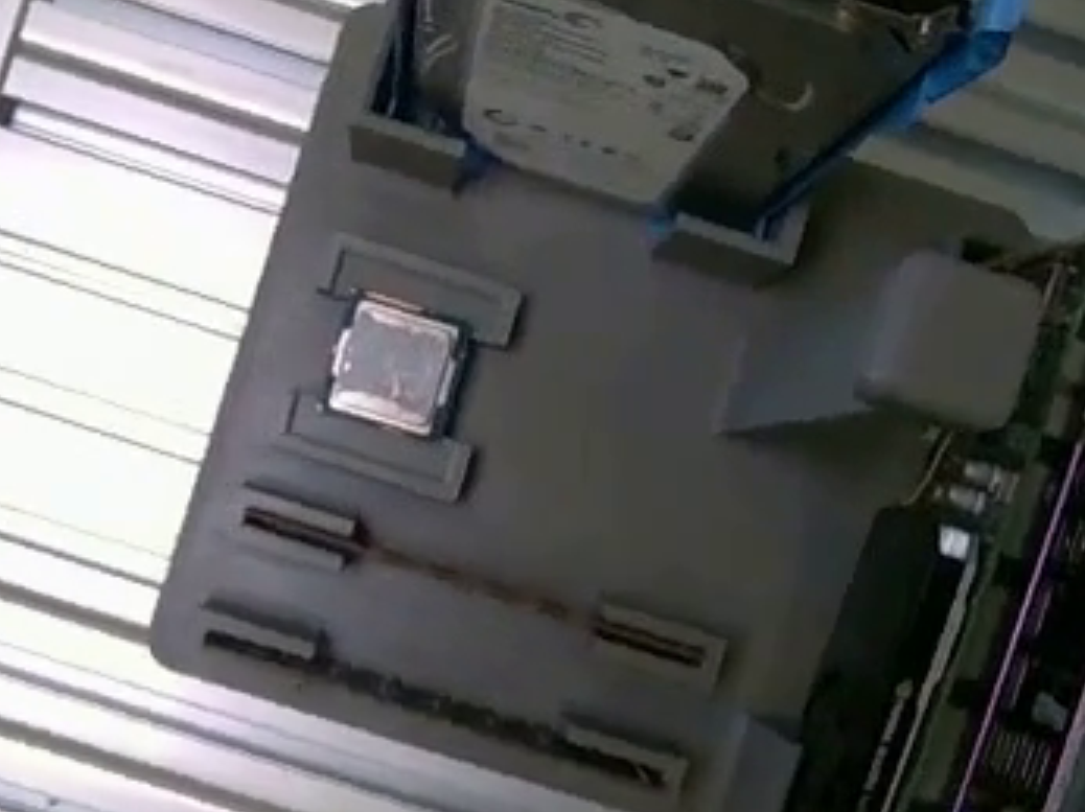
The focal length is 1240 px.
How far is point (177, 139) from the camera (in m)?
0.371
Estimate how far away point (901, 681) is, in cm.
29.7
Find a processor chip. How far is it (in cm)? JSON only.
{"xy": [396, 358], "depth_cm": 35.3}
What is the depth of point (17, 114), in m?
0.374
